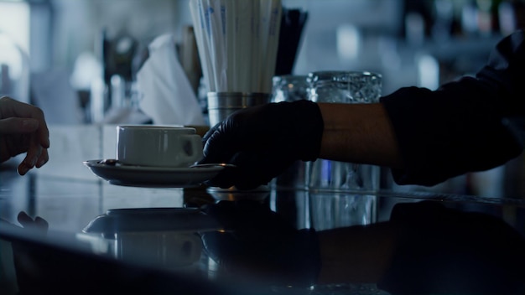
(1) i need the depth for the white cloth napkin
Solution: 1402 millimetres
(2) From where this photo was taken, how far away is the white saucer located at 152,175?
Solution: 1000 millimetres
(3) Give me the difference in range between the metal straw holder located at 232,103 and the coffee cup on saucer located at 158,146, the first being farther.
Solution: 159 millimetres
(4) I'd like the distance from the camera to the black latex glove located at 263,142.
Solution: 1095 millimetres
